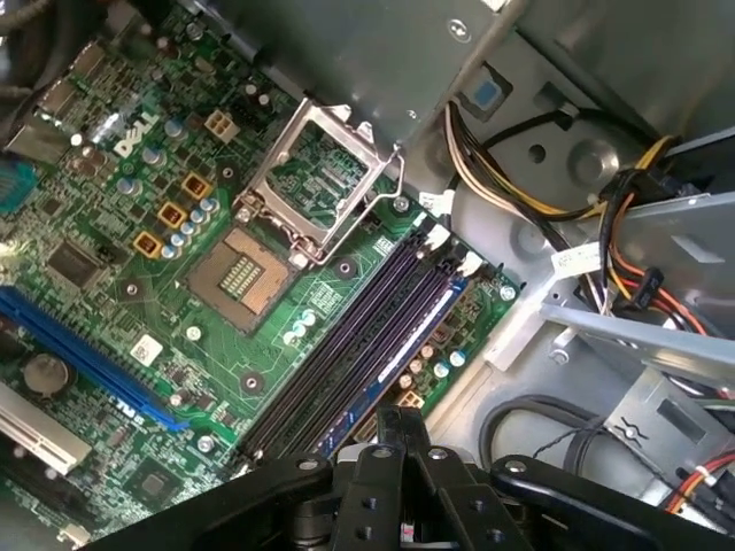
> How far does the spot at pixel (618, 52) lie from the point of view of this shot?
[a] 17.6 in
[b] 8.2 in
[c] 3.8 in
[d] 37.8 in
b
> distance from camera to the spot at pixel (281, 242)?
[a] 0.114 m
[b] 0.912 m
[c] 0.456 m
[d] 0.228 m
d
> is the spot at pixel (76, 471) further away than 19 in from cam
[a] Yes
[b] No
b
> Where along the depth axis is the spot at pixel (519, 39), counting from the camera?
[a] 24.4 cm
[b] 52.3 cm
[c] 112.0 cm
a
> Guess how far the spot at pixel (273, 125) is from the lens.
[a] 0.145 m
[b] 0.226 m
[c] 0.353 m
b
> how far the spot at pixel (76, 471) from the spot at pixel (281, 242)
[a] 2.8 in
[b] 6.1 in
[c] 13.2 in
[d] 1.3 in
b
